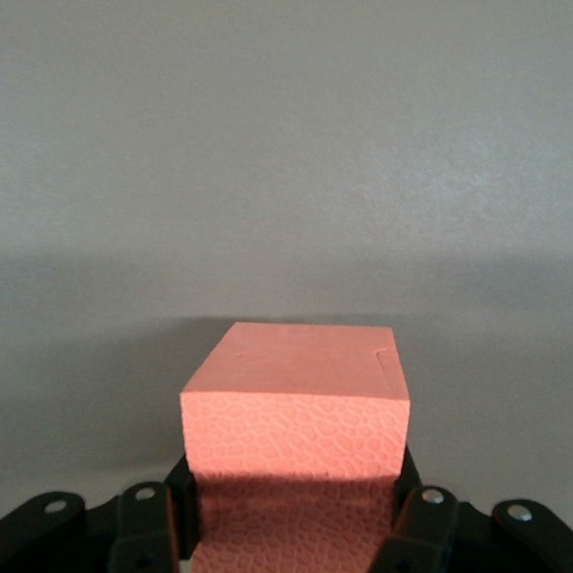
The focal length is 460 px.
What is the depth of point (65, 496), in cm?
11.0
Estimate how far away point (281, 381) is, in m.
0.12
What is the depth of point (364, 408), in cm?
11.7
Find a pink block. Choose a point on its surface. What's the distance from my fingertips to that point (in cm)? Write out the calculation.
Where the fingertips would meet: at (301, 466), depth ≈ 16.4 cm
Pink block: at (296, 408), depth ≈ 11.8 cm
Ahead = object depth - fingertip depth = 11.8 - 16.4 = -4.6 cm
Right of the fingertips ≈ 0.2 cm
Down from the fingertips ≈ -3.2 cm
Total distance = √(ahead² + right² + down²) = √((-4.6)² + 0.2² + (-3.2)²) = 5.6 cm
